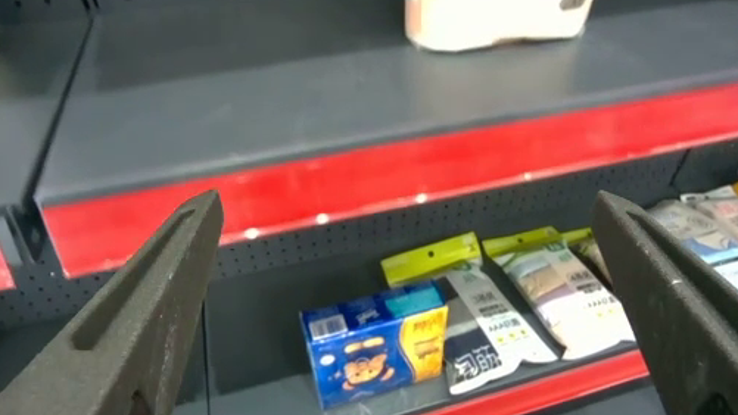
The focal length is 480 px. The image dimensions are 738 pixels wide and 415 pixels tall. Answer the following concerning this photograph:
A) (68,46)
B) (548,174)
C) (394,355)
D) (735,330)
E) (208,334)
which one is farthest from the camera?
(208,334)

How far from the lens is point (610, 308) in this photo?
0.665 m

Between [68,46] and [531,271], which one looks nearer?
[68,46]

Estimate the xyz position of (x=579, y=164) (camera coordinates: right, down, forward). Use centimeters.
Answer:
(14.9, -3.0, 33.8)

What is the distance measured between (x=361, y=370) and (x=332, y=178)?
1.092 ft

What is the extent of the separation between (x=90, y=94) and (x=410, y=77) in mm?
241

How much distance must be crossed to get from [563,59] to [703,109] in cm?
10.7

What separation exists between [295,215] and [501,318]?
1.459 feet

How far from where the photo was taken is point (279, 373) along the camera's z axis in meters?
0.641

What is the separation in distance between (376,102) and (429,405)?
0.417 meters

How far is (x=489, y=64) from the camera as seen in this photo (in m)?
0.382

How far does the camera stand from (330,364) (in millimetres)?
530

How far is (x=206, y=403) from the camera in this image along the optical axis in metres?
0.611

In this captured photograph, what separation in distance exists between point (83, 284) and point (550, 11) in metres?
0.725

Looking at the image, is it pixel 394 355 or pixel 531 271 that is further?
pixel 531 271

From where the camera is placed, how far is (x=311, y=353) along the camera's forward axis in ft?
1.676

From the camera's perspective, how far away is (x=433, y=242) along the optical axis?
82.5 cm

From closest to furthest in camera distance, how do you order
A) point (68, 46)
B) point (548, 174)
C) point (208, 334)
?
point (548, 174) < point (68, 46) < point (208, 334)

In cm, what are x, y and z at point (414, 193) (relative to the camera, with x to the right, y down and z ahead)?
(3.0, -0.9, 31.4)

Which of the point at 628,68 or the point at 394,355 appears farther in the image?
the point at 394,355

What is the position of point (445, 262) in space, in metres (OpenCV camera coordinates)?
(0.118, 0.086, 0.736)

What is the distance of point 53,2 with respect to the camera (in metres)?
0.482

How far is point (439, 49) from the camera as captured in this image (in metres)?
0.399
